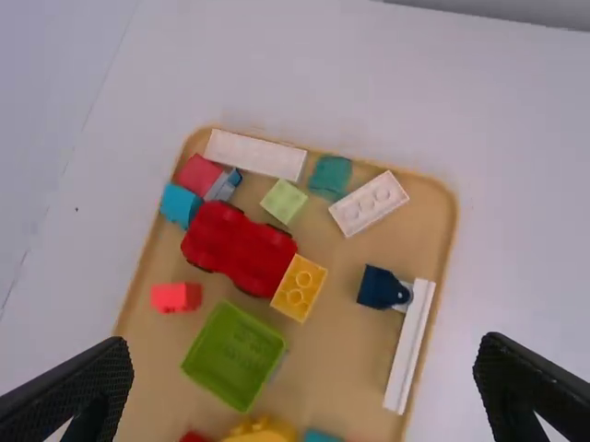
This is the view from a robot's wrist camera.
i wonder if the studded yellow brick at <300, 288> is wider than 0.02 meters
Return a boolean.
True
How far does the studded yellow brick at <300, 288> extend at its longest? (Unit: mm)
48 millimeters
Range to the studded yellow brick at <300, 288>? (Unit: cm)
30.0 centimeters
